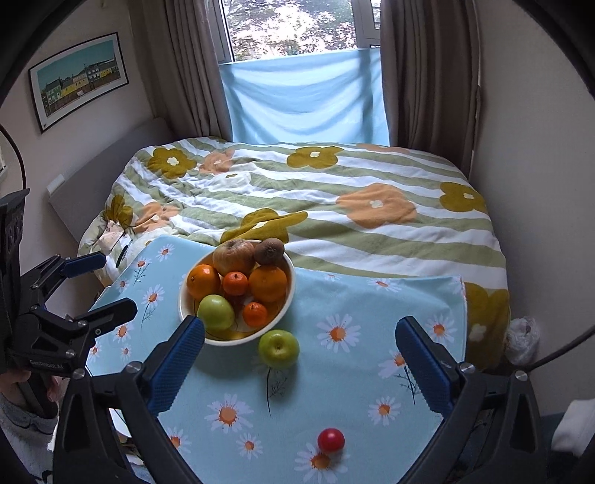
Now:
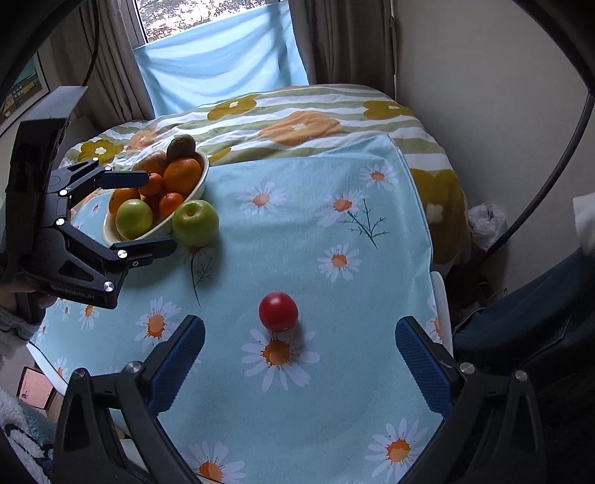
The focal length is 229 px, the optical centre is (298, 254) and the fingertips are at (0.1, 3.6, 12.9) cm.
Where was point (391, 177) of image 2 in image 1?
[449, 333]
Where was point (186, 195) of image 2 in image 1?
[271, 313]
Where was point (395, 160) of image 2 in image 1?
[458, 315]
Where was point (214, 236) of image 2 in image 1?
[292, 364]
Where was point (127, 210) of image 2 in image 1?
[211, 309]
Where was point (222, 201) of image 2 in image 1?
[302, 321]
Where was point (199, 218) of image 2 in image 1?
[284, 356]
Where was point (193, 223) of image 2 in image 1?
[278, 358]
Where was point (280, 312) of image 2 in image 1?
[333, 444]
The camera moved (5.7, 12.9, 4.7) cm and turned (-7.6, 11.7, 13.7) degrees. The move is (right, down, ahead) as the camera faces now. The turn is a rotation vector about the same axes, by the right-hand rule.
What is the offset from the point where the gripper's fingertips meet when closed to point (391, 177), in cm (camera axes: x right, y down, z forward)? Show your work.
Match in image 1: (449, 333)
Lens distortion: too large to triangulate
Estimated depth ≈ 26.9 cm
Right of the camera ≈ 12.1 cm
Down from the camera ≈ -10.1 cm
Offset = (right, down, depth) - fingertips = (12.1, -10.1, 26.9) - (0.1, 3.6, 12.9) = (12.0, -13.7, 14.0) cm
Would the fingertips close on that exact spot? no
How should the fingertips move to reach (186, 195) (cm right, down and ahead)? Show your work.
Match in image 1: (271, 313)
Lens distortion: too large to triangulate
Estimated depth ≈ 27.9 cm
Right of the camera ≈ -15.3 cm
Down from the camera ≈ -8.0 cm
Offset = (right, down, depth) - fingertips = (-15.3, -8.0, 27.9) - (0.1, 3.6, 12.9) = (-15.4, -11.6, 15.0) cm
Would the fingertips close on that exact spot? no
